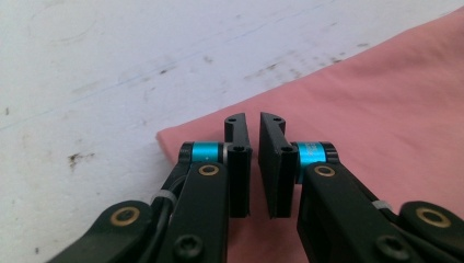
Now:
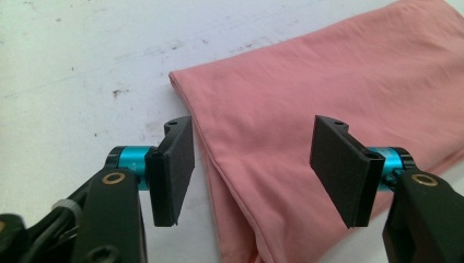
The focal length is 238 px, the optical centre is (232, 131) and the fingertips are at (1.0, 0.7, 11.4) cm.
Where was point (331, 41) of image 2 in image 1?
[399, 68]
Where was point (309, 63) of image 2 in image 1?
[370, 108]
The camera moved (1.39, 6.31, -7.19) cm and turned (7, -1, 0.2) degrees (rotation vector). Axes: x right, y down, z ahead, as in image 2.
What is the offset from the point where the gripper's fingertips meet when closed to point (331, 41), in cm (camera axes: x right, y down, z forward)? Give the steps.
In image 1: (399, 68)
Lens distortion: small
Without the rotation = (399, 68) rotated by (-7, 1, -0.2) degrees = (401, 97)
Disparity in x = 401 − 331 = 70 px
Pixels from centre = 401 − 232 = 169 px
Depth = (focal length × move right − pixels from centre × move ahead) / disparity = (238 × 1.39 − 169 × (-7.19)) / 70 = (330.82 − (-1215.11)) / 70 = 1545.93 / 70 = 22.1 cm
Right of the camera = (x − centre x) × depth / focal length = (331 − 232) × 22.1 / 238 = 9.2 cm
Down from the camera = (y − centre y) × depth / focal length = (41 − 131) × 22.1 / 238 = -8.4 cm
Offset = (right, down, depth) − fingertips = (9.2, -8.4, 22.1) − (1.0, 0.7, 11.4) = (8.2, -9.1, 10.7) cm
Between the fingers? no
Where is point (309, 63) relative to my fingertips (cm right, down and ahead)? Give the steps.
In image 1: (370, 108)
Lens distortion: small
Without the rotation = (370, 108) rotated by (-7, 1, -0.2) degrees = (375, 137)
Disparity in y = 137 − 63 = 74 px
Pixels from centre = 137 − 131 = 6 px
Depth = (focal length × move down − pixels from centre × move ahead) / disparity = (238 × 6.31 − 6 × (-7.19)) / 74 = (1501.78 − (-43.14)) / 74 = 1544.92 / 74 = 20.9 cm
Right of the camera = (x − centre x) × depth / focal length = (309 − 232) × 20.9 / 238 = 6.8 cm
Down from the camera = (y − centre y) × depth / focal length = (63 − 131) × 20.9 / 238 = -6.0 cm
Offset = (right, down, depth) − fingertips = (6.8, -6.0, 20.9) − (1.0, 0.7, 11.4) = (5.8, -6.7, 9.5) cm
Between the fingers? no
